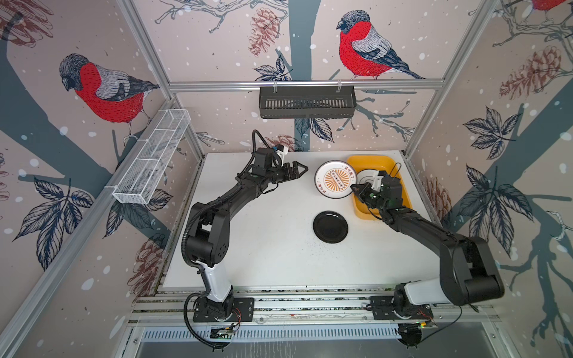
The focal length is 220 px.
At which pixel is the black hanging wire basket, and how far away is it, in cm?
(279, 102), 107.8 cm
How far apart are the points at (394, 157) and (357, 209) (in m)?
0.475
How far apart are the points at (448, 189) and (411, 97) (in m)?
0.445
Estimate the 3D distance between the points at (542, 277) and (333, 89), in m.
0.884
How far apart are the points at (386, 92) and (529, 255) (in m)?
0.749
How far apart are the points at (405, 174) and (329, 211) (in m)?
0.481
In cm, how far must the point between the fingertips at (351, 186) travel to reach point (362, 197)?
10.5
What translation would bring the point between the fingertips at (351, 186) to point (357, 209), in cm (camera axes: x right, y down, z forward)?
3.2, 10.1, 1.5
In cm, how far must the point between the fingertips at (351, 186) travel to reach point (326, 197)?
11.2
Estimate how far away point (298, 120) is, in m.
1.119
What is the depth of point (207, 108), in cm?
105.5
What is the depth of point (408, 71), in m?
0.927
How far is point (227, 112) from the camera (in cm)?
107.2
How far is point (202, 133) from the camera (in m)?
1.160
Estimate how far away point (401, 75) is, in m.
0.937
